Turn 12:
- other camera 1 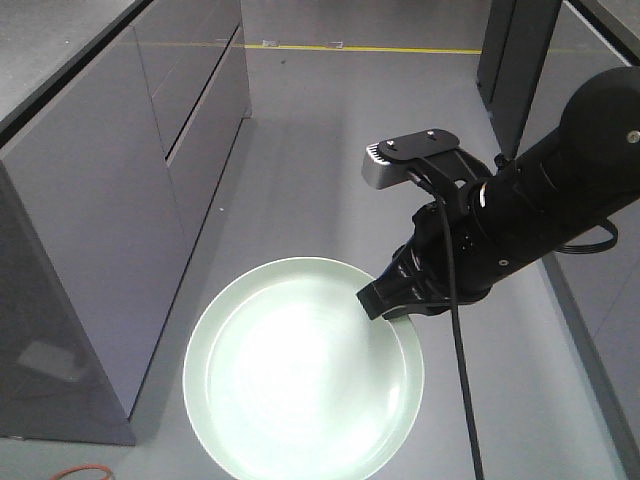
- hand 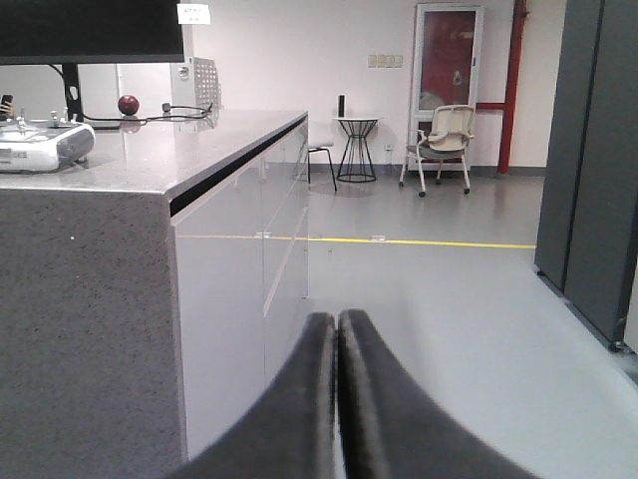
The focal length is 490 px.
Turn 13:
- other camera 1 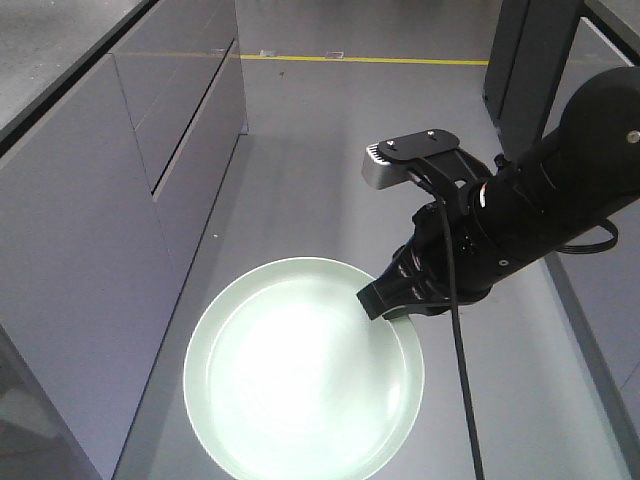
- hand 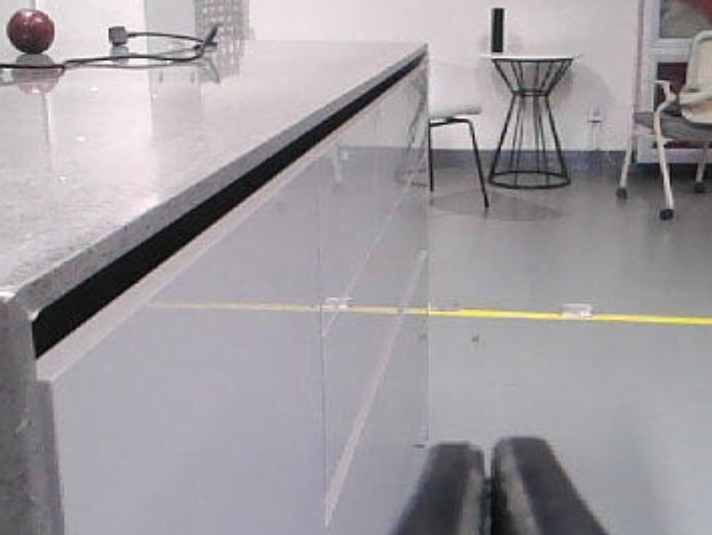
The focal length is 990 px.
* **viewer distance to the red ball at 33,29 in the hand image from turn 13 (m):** 1.81
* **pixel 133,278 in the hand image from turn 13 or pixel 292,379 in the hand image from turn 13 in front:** pixel 133,278 in the hand image from turn 13
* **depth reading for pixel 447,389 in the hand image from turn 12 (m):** 1.84
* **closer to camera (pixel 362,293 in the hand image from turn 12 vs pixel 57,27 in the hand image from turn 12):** pixel 57,27 in the hand image from turn 12
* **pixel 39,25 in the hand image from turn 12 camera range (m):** 1.25
